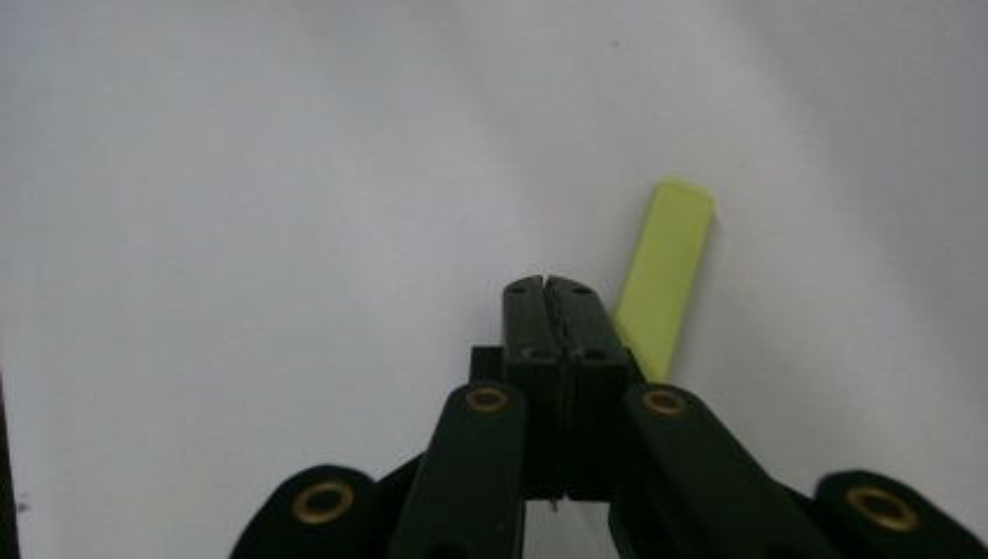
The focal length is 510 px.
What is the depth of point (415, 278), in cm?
12.2
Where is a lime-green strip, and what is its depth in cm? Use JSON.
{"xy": [653, 299], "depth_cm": 11.4}
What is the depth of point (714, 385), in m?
0.111
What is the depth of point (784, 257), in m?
0.120
